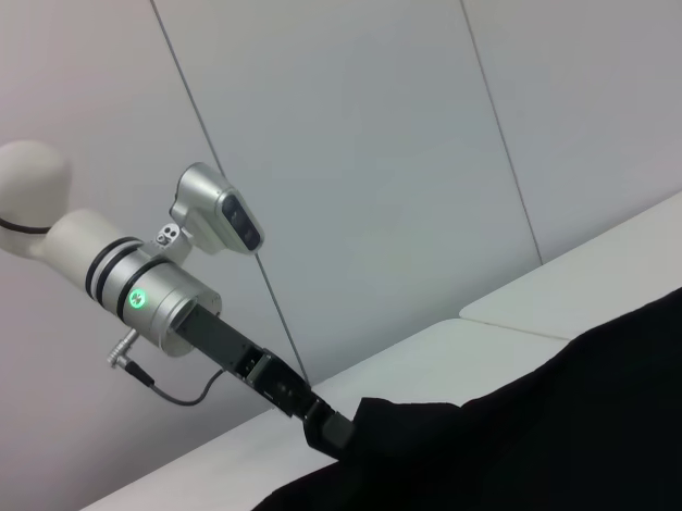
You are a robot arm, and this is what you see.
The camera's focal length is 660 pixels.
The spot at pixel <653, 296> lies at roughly 691 millimetres from the camera.
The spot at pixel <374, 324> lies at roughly 894 millimetres from the camera.
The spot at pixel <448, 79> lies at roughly 873 millimetres from the camera.
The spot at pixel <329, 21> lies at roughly 811 millimetres from the camera.
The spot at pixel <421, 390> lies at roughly 692 millimetres from the camera.
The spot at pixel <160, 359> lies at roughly 810 millimetres from the camera.
